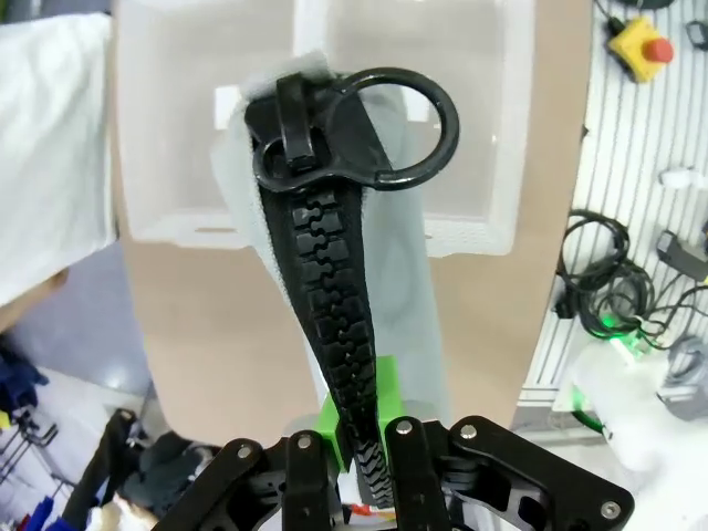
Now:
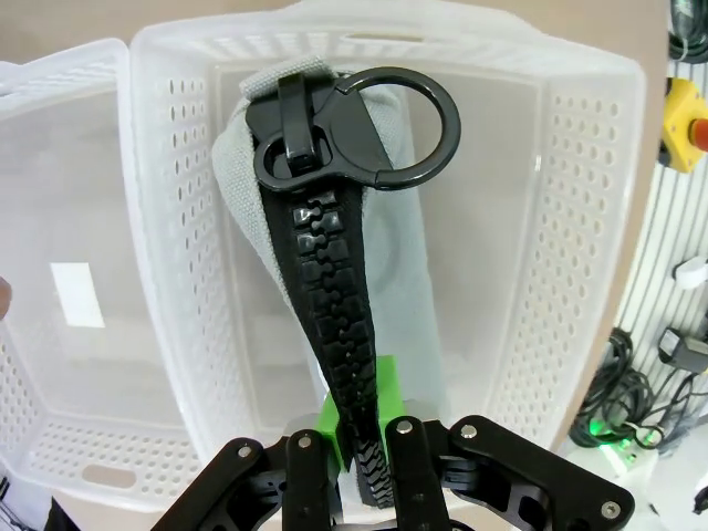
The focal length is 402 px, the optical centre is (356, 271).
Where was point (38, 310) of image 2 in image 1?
[195, 120]
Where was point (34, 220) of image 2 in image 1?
[211, 62]
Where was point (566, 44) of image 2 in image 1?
out of view
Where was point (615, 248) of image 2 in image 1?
[529, 56]
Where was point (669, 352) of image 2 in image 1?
[666, 249]
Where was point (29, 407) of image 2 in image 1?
[161, 197]
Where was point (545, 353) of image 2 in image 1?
[511, 138]
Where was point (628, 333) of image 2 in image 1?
[625, 227]
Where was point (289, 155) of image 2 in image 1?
moved
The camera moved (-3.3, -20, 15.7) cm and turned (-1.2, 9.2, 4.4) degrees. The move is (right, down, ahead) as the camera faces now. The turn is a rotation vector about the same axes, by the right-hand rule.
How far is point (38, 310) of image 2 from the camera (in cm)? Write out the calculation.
In image 1: (195, 120)
Lens distortion: too large to triangulate
Depth ≈ 23.5 cm
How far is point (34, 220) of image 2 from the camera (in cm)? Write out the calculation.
In image 1: (211, 62)
Lens distortion: too large to triangulate
Depth ≈ 20.6 cm
